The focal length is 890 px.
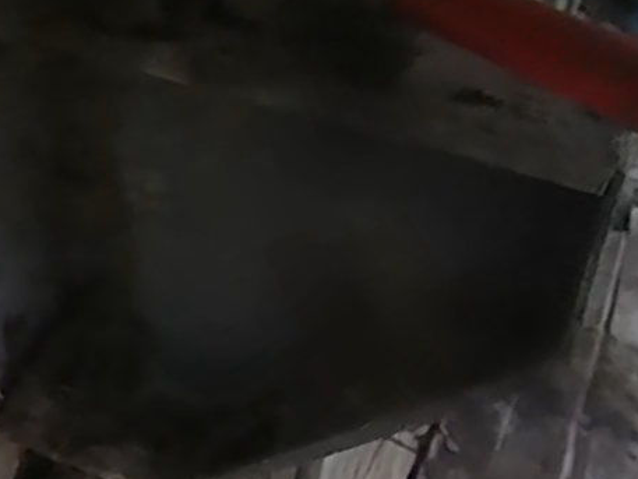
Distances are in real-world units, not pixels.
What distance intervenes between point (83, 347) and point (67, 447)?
0.223 feet

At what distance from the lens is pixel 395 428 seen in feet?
1.644

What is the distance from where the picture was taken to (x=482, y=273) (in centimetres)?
49.9

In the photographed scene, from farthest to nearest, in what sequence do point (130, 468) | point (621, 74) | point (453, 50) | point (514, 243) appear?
point (130, 468) → point (514, 243) → point (453, 50) → point (621, 74)

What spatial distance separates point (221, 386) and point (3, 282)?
16.0 cm

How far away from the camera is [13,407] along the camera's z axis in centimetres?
59.1

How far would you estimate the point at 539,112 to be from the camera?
1.342ft

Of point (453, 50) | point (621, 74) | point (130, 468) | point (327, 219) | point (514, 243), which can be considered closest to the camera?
point (621, 74)

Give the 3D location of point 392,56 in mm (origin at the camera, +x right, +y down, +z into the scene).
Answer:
(37, -92, 446)

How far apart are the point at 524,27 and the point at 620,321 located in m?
2.040

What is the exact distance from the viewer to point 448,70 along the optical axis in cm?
41.9

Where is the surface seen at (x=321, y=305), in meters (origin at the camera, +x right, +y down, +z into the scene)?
(0.002, 0.041, 0.555)

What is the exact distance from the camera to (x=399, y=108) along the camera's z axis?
45.6 cm

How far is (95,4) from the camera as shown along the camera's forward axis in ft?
1.413

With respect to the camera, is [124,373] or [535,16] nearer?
[535,16]

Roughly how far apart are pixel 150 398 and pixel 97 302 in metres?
0.077

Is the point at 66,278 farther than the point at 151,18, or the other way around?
the point at 66,278

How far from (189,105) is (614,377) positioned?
1.811 meters

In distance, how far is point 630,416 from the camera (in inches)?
80.94

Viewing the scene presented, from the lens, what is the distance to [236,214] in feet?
1.823

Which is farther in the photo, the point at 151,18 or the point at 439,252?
the point at 439,252

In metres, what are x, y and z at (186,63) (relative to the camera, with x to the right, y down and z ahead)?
(-0.065, -0.086, 0.429)

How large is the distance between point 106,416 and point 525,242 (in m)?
0.317
